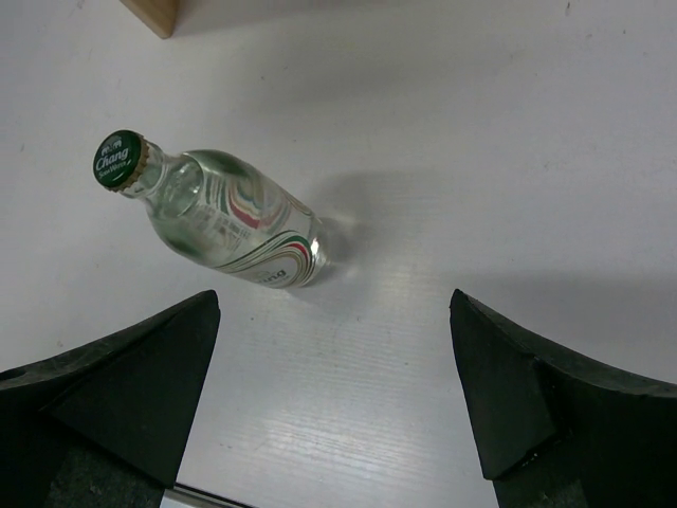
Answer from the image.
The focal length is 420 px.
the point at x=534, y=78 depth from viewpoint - 287 mm
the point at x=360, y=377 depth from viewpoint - 280 mm
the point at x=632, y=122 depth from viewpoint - 256 mm
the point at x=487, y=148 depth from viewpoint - 287 mm
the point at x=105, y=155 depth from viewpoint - 176 mm
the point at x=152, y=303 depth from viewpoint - 367 mm
